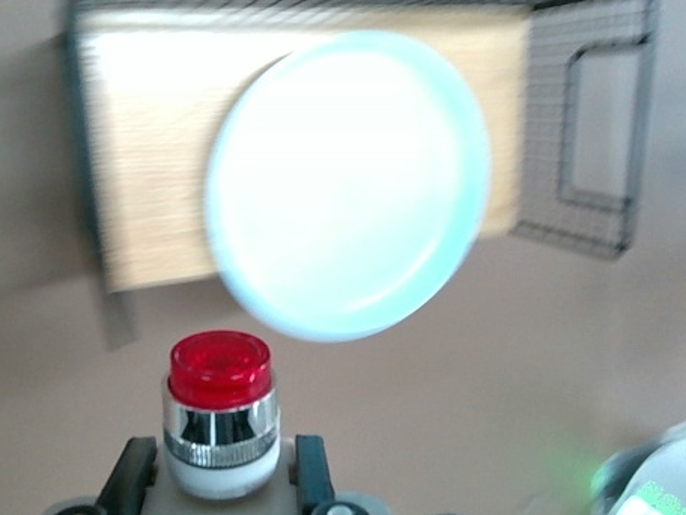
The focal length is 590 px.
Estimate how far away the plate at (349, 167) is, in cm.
35.5
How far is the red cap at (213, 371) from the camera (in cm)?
13.1
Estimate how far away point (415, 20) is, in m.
0.360
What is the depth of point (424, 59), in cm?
34.4
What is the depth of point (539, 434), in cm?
73.0
